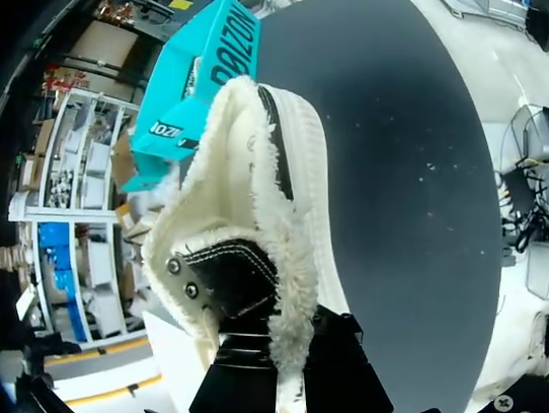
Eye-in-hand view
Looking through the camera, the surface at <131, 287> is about 174.8 centimeters away.
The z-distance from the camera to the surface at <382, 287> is 25.9 centimeters.
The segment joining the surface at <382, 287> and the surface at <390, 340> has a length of 8.8 centimeters.
